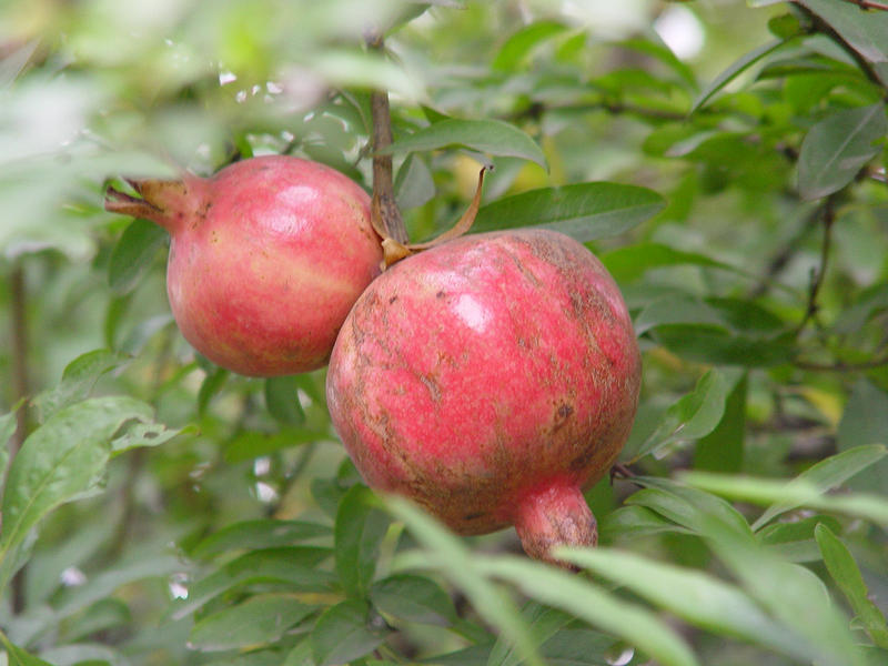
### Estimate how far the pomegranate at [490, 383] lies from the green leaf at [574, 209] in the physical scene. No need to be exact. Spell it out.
ten centimetres

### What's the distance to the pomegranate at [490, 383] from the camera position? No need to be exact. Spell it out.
thirty-four centimetres

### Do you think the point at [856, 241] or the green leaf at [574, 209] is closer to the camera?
the green leaf at [574, 209]

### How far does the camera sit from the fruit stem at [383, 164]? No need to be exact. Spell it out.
forty centimetres

